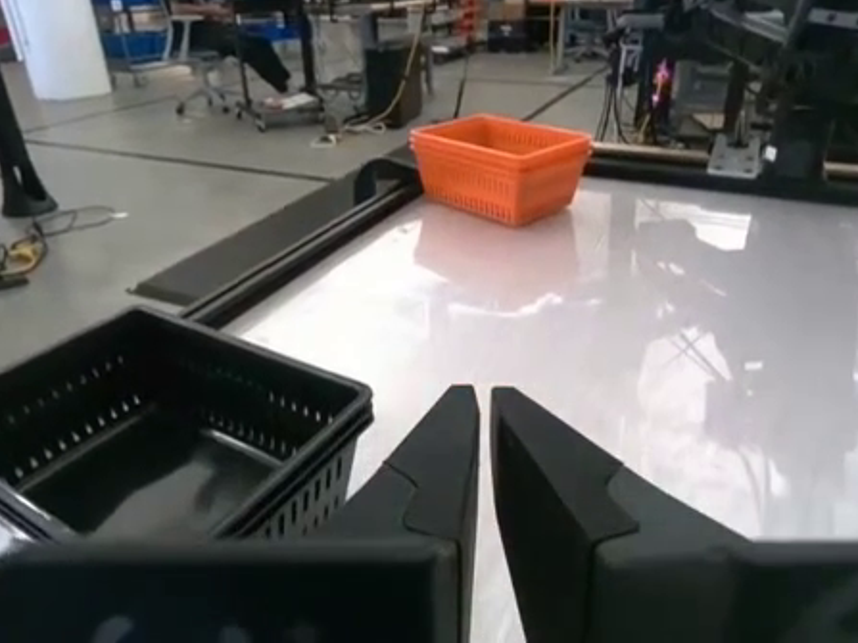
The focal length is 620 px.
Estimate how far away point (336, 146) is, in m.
3.242
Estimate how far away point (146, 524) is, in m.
0.313
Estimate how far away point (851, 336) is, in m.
0.441
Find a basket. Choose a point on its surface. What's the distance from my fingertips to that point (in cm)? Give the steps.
Where the fingertips would meet: pixel (485, 413), depth: about 11.0 cm
Basket: pixel (501, 166), depth: about 60.8 cm
Forward = object depth - fingertip depth = 60.8 - 11.0 = 49.8 cm
Right of the fingertips: about 6.2 cm
Down from the fingertips: about -15.5 cm
Straight-line distance = sqrt(forward^2 + right^2 + down^2) = sqrt(49.8^2 + 6.2^2 + (-15.5)^2) = 52.5 cm
